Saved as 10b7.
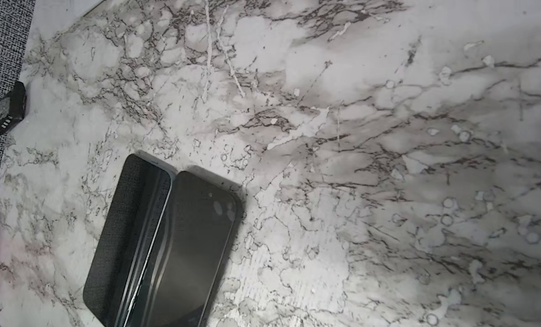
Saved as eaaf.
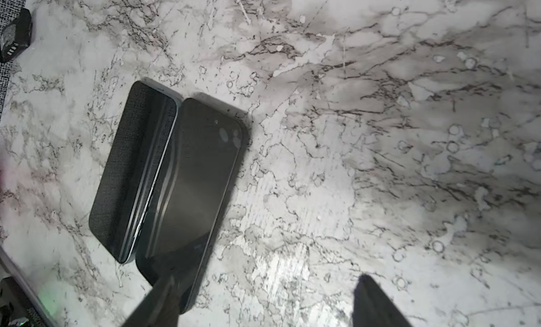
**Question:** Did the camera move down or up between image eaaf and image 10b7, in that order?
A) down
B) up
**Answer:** B

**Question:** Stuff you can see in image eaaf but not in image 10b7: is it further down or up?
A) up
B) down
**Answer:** B

